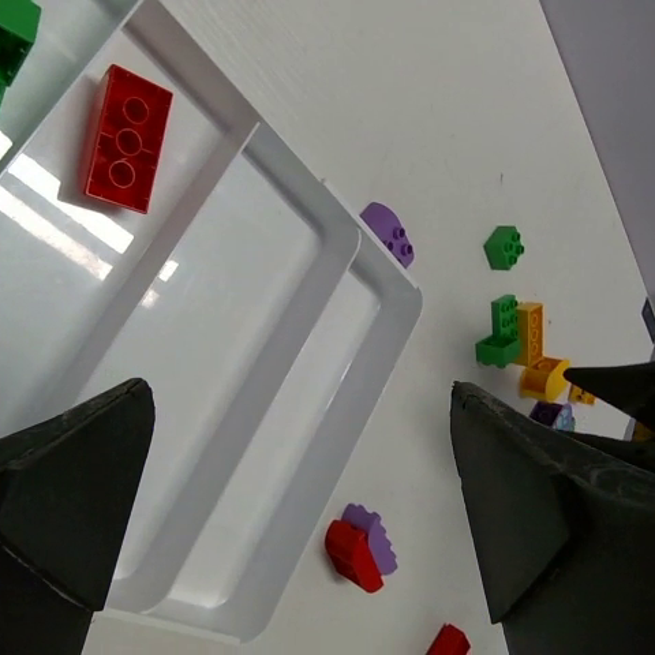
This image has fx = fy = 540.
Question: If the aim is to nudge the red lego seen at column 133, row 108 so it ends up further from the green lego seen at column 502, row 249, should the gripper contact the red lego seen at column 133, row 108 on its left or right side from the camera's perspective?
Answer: Right.

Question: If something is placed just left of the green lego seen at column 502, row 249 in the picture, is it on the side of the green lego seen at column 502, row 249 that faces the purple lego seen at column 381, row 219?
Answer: Yes.

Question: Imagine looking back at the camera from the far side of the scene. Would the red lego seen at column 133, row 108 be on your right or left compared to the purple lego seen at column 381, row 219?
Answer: Right.

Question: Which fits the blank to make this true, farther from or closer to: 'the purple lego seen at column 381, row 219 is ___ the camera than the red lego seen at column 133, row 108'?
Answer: Farther from.

